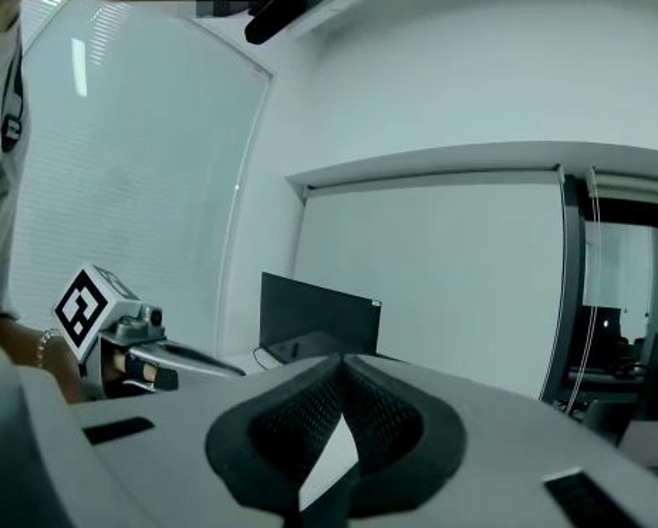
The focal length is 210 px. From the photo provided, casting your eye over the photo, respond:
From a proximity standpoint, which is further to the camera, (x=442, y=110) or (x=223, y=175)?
(x=223, y=175)

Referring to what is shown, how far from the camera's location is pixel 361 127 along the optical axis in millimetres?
957

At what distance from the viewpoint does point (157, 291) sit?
0.843 metres

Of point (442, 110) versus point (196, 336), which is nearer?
point (442, 110)

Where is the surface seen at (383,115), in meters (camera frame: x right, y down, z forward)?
(0.260, -0.721, 0.889)

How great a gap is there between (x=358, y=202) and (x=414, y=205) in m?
0.305

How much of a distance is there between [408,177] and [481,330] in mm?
749

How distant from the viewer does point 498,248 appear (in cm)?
68.8

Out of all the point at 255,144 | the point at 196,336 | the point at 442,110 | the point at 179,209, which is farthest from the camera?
the point at 255,144

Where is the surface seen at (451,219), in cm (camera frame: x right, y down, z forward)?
(51.3, -18.0, 80.8)

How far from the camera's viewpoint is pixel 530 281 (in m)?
0.605

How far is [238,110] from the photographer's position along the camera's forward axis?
0.991 m

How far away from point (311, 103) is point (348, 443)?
1820 millimetres

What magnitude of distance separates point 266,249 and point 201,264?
38.3cm

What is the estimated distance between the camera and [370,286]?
3.363 feet

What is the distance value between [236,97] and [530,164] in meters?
1.496

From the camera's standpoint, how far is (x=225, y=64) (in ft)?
2.818

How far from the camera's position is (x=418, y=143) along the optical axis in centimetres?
76.6

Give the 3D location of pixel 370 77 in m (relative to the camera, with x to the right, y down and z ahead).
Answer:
(0.229, -1.074, 0.969)

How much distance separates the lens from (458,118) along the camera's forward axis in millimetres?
666

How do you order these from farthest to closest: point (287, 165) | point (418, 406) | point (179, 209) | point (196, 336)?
1. point (287, 165)
2. point (196, 336)
3. point (179, 209)
4. point (418, 406)

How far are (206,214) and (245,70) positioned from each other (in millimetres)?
903

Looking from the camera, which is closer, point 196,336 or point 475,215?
point 475,215
